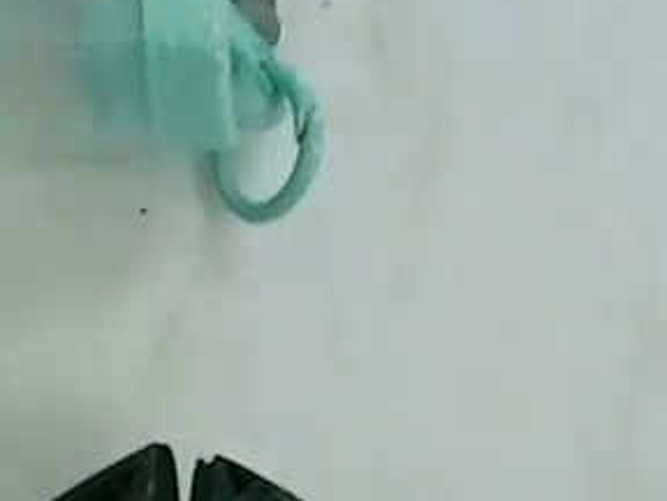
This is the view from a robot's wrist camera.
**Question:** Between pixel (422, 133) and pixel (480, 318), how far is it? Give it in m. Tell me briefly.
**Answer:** Pixel (422, 133) lies at a distance from pixel (480, 318) of about 0.037 m.

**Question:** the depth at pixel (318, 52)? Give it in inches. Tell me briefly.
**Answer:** Pixel (318, 52) is at a depth of 8.0 in.

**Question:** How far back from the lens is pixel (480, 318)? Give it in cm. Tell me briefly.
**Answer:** Pixel (480, 318) lies at roughly 19.7 cm from the camera.

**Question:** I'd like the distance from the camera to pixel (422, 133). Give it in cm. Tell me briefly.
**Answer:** In camera coordinates, pixel (422, 133) has a depth of 20.3 cm.

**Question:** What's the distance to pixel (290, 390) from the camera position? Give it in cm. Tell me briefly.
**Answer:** Along the camera's viewing axis, pixel (290, 390) is 18.5 cm out.

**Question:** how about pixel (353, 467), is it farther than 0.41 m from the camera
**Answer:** no

